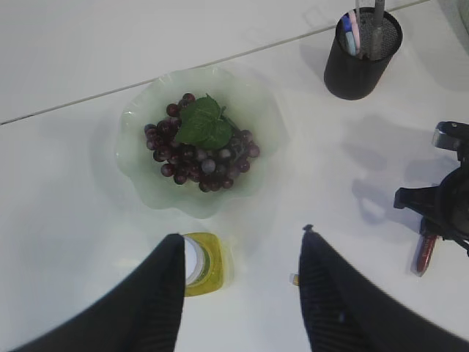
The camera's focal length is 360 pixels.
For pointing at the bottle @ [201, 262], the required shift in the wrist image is down.
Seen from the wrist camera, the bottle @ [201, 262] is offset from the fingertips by 1.2 in left.
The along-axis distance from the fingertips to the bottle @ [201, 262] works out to 5.8 in.
